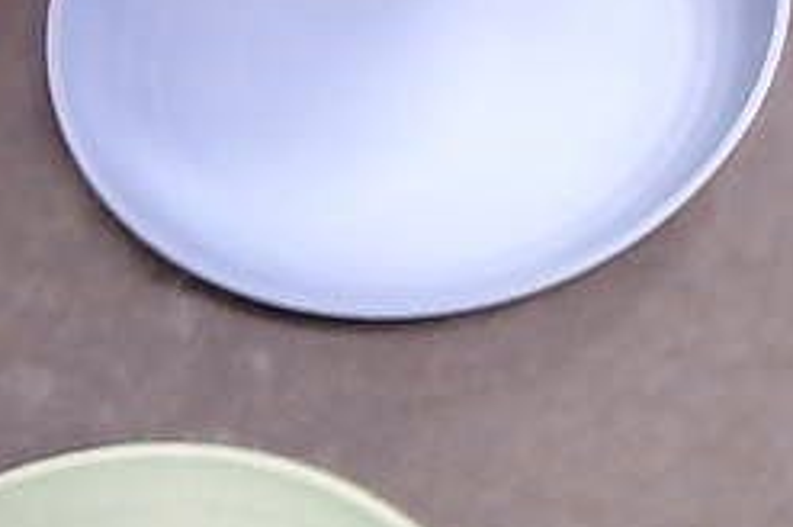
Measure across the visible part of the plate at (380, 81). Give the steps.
Real span ≈ 20.1 cm
Edge pixels: (49, 17), (784, 17)
Span in the image = 784 − 49 = 735 px
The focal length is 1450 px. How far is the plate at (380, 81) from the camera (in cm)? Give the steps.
Depth = focal length × real span ÷ span in the image = 1450 × 20.1 ÷ 735 = 39.7 cm
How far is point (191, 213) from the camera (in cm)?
38.7
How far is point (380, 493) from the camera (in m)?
0.359
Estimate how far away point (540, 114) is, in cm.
39.6
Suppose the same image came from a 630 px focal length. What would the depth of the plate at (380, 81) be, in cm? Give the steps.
Depth = focal length × real span ÷ span in the image = 630 × 20.1 ÷ 735 = 17.2 cm
